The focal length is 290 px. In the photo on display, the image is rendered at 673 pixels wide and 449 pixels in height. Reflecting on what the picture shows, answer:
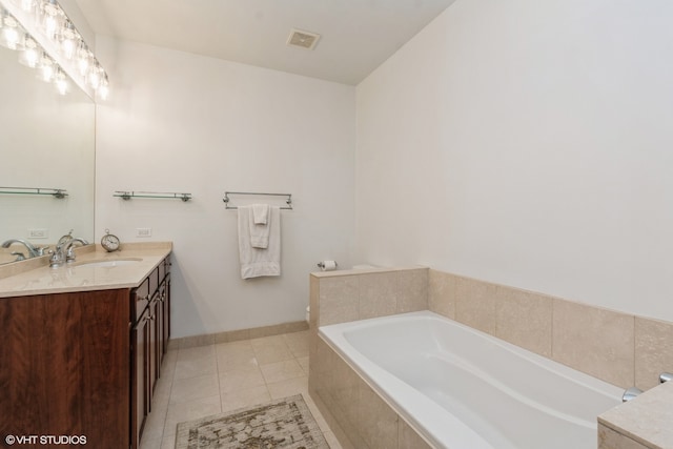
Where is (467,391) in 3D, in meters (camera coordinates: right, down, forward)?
(0.68, 0.87, 1.50)

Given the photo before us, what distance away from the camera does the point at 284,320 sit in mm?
2801

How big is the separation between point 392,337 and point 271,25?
231 cm

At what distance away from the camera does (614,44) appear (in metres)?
1.12

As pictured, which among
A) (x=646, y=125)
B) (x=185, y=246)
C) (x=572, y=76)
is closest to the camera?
(x=646, y=125)

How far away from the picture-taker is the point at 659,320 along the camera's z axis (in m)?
1.00

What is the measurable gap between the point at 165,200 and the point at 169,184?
136 millimetres

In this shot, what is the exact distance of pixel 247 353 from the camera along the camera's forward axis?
2.39m

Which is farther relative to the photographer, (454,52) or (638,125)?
(454,52)

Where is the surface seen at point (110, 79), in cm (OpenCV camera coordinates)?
(-176, -113, 226)

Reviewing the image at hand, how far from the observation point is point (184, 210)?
2.46m

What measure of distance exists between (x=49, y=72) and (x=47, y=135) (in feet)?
1.19

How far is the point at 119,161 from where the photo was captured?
2.28 m

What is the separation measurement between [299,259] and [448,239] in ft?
4.87

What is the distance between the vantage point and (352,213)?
3.08 m

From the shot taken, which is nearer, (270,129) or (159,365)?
(159,365)

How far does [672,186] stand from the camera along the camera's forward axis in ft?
3.18

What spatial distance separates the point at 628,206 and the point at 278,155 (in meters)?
2.43

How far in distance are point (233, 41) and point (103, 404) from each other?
245cm

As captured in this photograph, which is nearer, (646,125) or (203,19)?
(646,125)

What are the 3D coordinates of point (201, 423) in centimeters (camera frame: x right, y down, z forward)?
(-74, 108, 157)

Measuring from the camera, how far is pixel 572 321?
123cm

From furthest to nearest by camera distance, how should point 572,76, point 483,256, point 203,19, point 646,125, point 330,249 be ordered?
point 330,249
point 203,19
point 483,256
point 572,76
point 646,125
